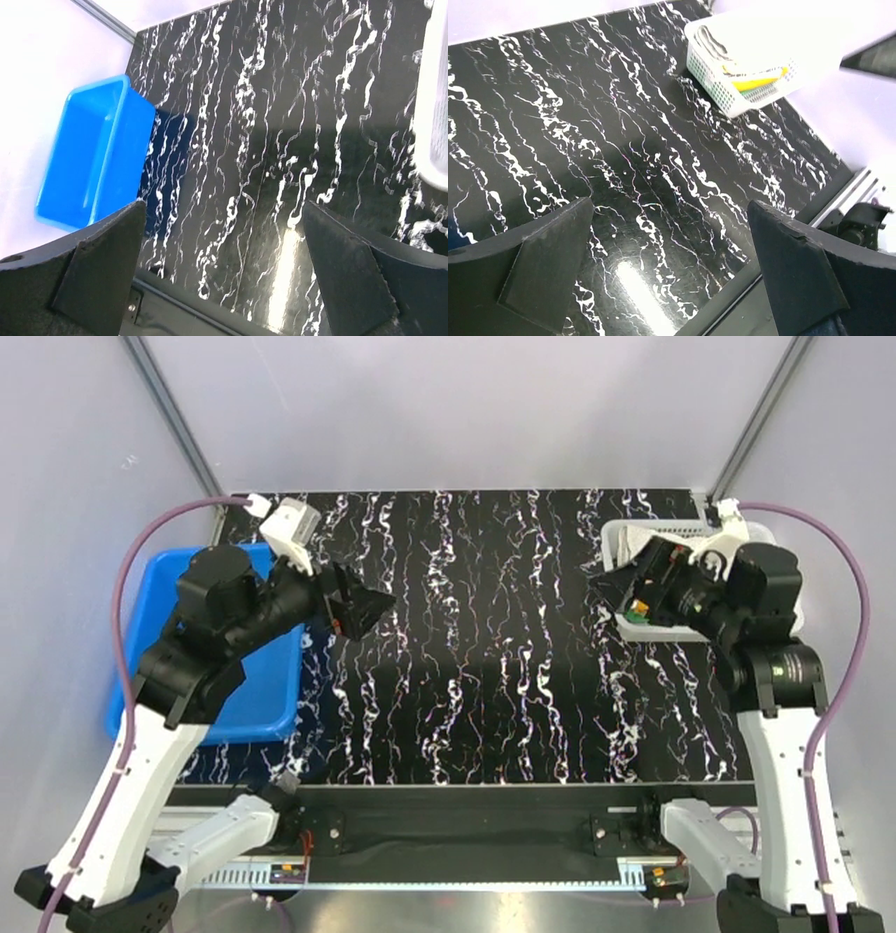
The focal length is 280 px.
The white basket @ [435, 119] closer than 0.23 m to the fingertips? Nope
